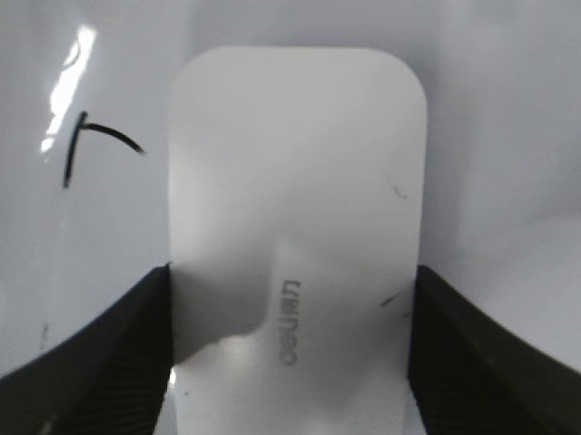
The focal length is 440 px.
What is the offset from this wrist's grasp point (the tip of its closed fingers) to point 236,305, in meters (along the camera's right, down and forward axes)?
(-0.013, 0.000, -0.012)

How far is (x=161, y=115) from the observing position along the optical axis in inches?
5.00

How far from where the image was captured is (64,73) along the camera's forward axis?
12.7cm

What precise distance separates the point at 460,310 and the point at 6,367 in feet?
0.498

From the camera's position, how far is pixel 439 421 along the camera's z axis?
0.309 ft

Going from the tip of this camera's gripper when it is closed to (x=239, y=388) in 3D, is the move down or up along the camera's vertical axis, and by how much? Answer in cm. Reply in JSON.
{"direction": "down", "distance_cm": 2.2}

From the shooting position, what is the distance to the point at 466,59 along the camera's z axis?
4.52 inches

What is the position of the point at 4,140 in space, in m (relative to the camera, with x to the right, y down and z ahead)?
(-0.086, -0.018, 0.134)

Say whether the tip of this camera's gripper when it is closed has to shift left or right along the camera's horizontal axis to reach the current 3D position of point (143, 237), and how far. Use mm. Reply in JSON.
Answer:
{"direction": "left", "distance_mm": 44}

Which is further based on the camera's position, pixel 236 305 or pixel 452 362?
pixel 236 305

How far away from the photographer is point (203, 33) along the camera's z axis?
12.1 cm

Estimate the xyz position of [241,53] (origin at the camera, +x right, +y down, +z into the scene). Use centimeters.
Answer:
(-1.2, -3.4, 10.2)

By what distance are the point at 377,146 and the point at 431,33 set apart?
0.117ft

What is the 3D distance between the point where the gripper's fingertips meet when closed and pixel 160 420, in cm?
7.0

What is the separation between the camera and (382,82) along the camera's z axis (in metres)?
0.101

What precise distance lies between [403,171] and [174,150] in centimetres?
5.4

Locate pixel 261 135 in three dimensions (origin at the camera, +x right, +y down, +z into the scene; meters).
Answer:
(-0.007, -0.015, 0.104)

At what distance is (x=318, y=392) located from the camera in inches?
4.44

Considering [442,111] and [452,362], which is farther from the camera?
[442,111]

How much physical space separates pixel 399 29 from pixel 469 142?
0.035m

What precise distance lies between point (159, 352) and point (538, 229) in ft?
0.340

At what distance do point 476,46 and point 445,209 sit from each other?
43mm

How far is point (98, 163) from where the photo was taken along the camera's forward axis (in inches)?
5.23

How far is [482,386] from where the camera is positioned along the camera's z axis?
74 millimetres
